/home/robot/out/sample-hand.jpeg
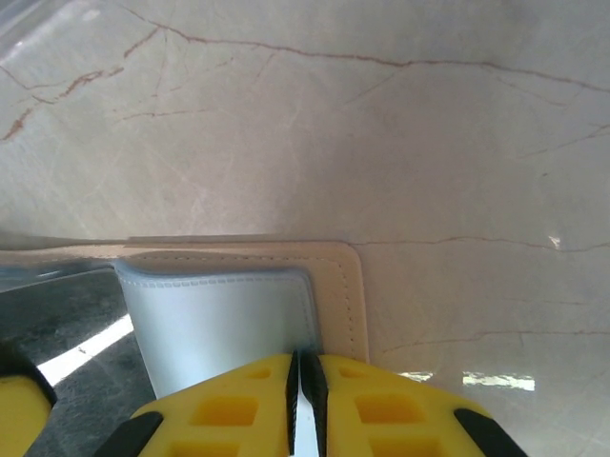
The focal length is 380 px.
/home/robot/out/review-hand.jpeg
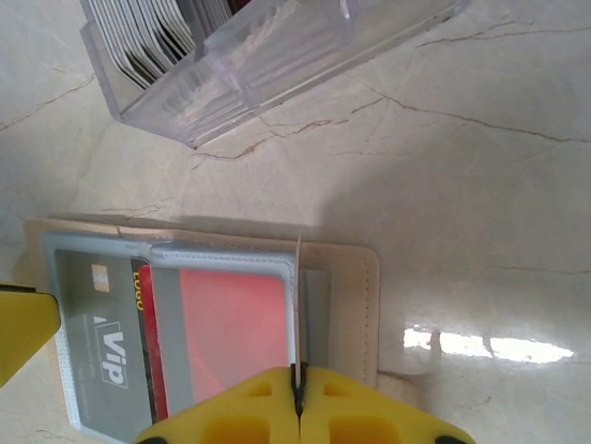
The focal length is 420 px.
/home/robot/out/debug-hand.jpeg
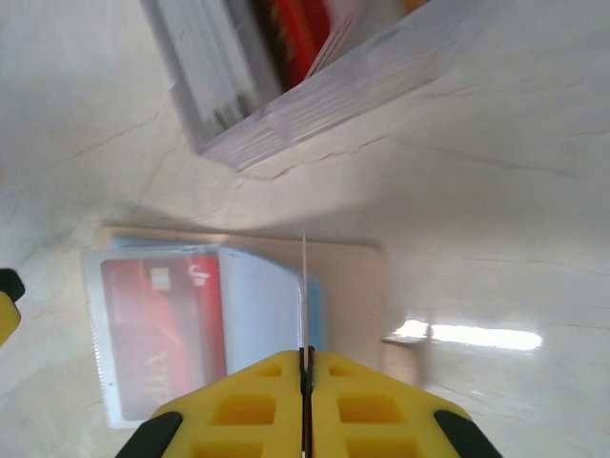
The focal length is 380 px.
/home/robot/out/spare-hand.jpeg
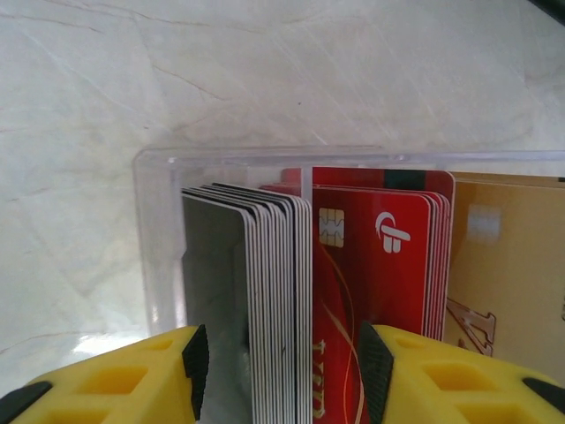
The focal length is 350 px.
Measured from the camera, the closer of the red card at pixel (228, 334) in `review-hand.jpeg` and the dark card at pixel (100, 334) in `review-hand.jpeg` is the red card.
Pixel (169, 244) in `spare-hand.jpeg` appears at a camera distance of 134 millimetres.
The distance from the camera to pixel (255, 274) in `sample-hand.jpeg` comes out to 86 millimetres.
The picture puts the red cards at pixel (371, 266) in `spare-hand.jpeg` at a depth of 93 millimetres.
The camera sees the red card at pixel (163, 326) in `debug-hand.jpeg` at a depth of 185 millimetres.
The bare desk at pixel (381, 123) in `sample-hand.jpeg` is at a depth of 66 millimetres.
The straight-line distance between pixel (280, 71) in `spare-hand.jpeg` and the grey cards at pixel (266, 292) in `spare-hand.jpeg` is 85 millimetres.
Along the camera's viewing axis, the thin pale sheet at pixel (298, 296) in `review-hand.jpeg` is 131 millimetres out.
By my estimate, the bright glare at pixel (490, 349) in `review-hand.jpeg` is 118 millimetres from the camera.
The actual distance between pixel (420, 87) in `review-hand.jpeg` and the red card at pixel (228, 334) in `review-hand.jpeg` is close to 99 millimetres.
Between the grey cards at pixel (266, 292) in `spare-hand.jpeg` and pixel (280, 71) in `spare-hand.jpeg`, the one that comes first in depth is the grey cards at pixel (266, 292) in `spare-hand.jpeg`.
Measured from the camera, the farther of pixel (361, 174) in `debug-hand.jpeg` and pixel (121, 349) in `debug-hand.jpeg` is pixel (121, 349) in `debug-hand.jpeg`.
